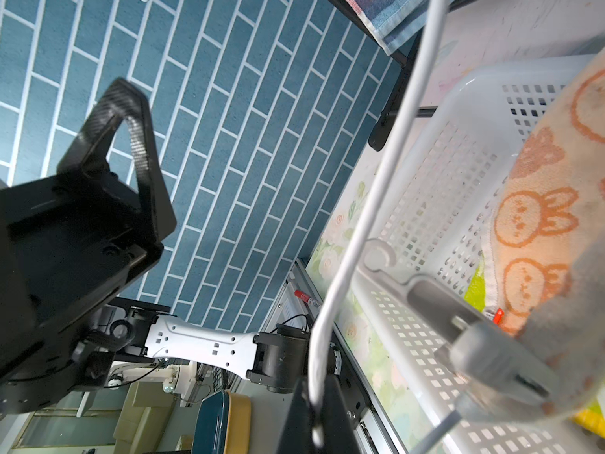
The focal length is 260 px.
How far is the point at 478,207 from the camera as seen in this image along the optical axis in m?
0.319

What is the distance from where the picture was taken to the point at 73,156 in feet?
0.424

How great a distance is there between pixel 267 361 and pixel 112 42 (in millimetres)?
547

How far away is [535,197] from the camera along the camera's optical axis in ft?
0.556

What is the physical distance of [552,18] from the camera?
0.318 m

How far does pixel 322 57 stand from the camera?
57.5 cm

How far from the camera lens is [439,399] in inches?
8.12

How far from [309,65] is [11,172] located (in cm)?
57.7

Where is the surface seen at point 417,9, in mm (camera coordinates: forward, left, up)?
(315, -135, 238)

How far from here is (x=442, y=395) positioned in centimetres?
21.4

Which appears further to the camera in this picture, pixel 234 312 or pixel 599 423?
pixel 234 312

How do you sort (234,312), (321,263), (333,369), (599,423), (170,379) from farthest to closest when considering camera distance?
(170,379) → (234,312) → (321,263) → (333,369) → (599,423)

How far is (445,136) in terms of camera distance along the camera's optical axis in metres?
0.291

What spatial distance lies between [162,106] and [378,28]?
41.1 centimetres

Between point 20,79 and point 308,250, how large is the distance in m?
0.619

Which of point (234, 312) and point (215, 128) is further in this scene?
point (234, 312)

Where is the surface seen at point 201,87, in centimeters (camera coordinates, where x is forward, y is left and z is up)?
(53.3, 19.5, 25.3)

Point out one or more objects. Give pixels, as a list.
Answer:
- grey clothespin (481,348)
- orange bunny towel (585,196)
